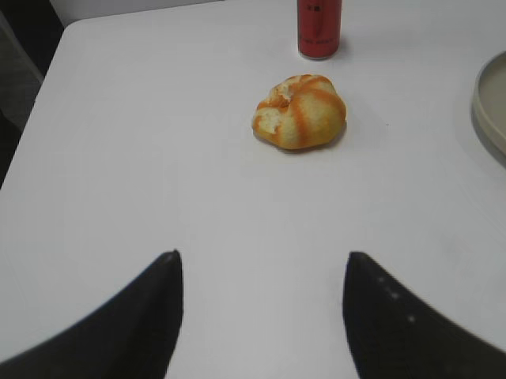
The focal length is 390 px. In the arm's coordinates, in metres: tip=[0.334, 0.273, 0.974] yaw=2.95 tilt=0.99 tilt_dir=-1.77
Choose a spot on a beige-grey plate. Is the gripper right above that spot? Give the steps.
Beige-grey plate: at (489, 98)
Where the gripper would land: below the image
Gap right in the image ≈ 0.247 m
Gap up in the image ≈ 0.274 m
Image right, in the arm's axes = (cos(yaw), sin(yaw)) = (cos(2.95), sin(2.95)) = (-0.982, 0.190)
Image up, in the arm's axes = (-sin(yaw), cos(yaw)) = (-0.190, -0.982)
Move = gap right × image right + gap up × image up = 0.247 × (-0.982, 0.190) + 0.274 × (-0.190, -0.982) = (-0.295, -0.222) m
Goal = tip + move = (0.334, 0.273) + (-0.295, -0.222) = (0.039, 0.051) m
Distance to move = √((-0.295)² + (-0.222)²) = 0.369 m
Lined up (within 0.02 m)? 0.369 ≥ 0.02, so no
